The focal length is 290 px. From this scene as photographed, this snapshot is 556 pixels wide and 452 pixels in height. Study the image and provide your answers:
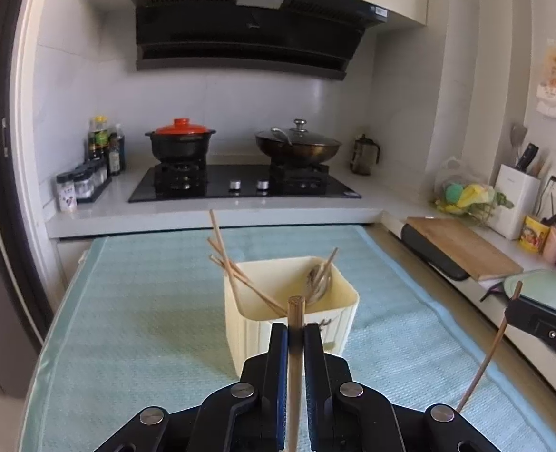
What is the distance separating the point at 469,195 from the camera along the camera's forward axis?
0.830 metres

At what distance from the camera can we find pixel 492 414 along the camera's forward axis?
288 millimetres

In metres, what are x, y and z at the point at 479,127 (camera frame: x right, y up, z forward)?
(0.757, 0.403, 0.889)

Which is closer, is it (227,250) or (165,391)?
(165,391)

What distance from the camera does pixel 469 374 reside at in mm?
372

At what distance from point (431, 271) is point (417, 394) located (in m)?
0.408

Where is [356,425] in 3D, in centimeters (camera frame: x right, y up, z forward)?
(2.0, -5.1, 6.2)

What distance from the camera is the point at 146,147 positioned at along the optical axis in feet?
3.801

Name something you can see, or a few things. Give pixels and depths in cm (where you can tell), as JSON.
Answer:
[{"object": "red-lidded pot", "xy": [179, 139], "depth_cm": 88.2}, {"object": "teal cloth", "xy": [143, 347], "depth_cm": 39.5}, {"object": "cream utensil holder", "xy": [332, 322], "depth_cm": 34.2}, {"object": "stove", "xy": [242, 182]}, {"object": "bench", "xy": [469, 387]}, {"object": "wok", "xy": [297, 144], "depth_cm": 92.5}]

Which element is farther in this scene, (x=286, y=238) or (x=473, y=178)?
(x=473, y=178)

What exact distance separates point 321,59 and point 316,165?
0.500m

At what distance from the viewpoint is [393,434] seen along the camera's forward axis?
54 millimetres

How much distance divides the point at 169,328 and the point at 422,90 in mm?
1133

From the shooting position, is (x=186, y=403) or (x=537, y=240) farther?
(x=537, y=240)

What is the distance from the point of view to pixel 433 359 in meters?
0.409

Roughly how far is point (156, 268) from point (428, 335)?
0.570 m

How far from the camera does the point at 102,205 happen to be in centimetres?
75.6

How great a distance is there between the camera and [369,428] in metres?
0.057
